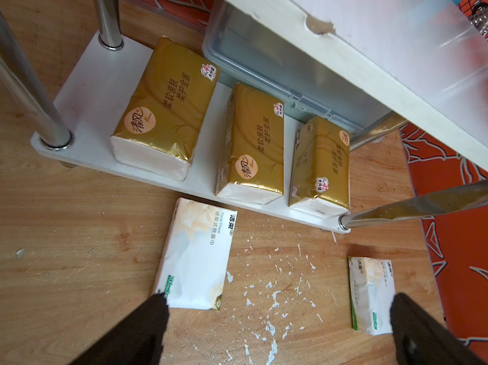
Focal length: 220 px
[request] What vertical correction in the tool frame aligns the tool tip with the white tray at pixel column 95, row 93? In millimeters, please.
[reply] I'd say 46mm up.
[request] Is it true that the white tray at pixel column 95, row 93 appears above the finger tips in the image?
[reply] Yes.
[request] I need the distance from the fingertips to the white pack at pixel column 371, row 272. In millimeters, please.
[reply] It's 444mm.
